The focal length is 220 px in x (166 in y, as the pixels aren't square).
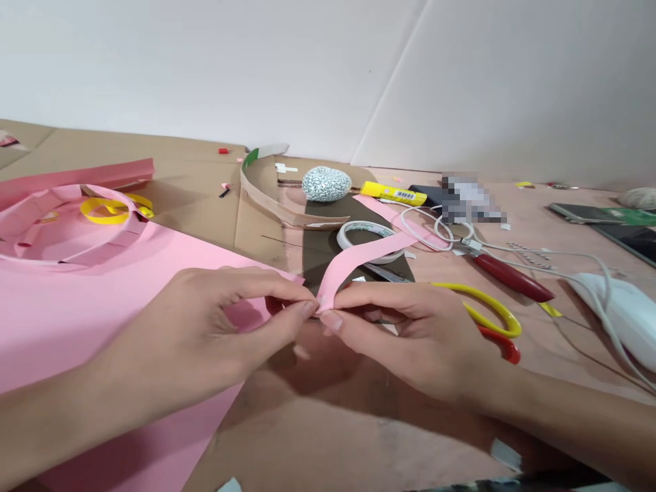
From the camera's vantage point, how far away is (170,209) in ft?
0.830

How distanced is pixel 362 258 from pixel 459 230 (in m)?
0.285

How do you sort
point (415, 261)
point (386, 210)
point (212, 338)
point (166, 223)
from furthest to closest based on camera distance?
point (386, 210) → point (415, 261) → point (166, 223) → point (212, 338)

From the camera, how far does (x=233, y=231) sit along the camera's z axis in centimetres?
25.9

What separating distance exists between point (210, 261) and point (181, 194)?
15.7 cm

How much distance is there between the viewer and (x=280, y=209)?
0.285 meters

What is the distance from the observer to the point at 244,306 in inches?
7.58

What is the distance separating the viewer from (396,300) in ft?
0.467

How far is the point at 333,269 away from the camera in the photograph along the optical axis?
186 mm

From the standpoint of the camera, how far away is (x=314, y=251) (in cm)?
27.8

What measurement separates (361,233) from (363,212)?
0.221 ft

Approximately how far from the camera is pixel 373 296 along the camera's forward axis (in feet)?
0.478

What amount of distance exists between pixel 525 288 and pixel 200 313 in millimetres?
376

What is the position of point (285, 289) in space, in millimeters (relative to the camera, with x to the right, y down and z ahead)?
(-27, 37, 134)

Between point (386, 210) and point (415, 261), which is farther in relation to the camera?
point (386, 210)

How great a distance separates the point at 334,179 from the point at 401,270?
19.2 cm

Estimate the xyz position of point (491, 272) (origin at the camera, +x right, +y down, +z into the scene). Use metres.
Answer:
(0.220, 0.048, 0.329)

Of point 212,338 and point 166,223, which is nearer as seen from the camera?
point 212,338

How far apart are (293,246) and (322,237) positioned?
46mm

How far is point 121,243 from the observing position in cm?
18.3

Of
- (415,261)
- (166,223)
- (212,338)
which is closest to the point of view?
(212,338)

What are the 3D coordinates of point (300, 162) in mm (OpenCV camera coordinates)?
(-60, -232, 449)
